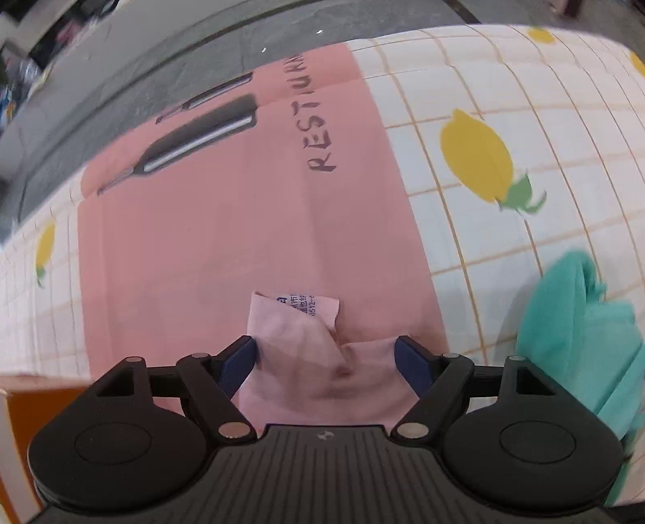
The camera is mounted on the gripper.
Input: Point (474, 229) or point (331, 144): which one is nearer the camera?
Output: point (474, 229)
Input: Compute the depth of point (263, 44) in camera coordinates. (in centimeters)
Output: 77.0
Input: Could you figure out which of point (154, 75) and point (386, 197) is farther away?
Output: point (154, 75)
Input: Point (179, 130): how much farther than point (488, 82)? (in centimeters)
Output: 3.6
